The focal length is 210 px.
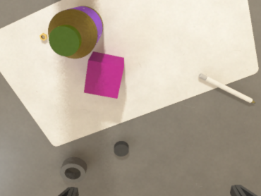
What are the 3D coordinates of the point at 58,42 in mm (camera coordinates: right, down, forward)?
(-72, -56, 215)

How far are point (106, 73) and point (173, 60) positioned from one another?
117 millimetres

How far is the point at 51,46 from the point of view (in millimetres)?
216

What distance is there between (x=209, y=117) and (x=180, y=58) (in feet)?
0.44

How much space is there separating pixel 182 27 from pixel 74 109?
231 mm

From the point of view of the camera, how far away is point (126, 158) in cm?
44.3

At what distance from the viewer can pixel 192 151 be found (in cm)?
43.8

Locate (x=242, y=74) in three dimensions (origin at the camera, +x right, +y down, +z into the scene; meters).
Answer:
(0.194, -0.039, 0.367)

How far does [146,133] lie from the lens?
0.42m

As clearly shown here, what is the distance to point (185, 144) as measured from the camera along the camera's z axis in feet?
1.41

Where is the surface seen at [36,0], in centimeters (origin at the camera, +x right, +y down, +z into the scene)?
(-13.7, -14.2, 31.0)

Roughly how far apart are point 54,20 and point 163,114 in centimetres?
24.7

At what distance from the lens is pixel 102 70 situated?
304 millimetres

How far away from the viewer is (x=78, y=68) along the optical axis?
0.35m

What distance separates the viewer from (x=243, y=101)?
0.39 metres

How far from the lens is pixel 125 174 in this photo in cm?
46.2
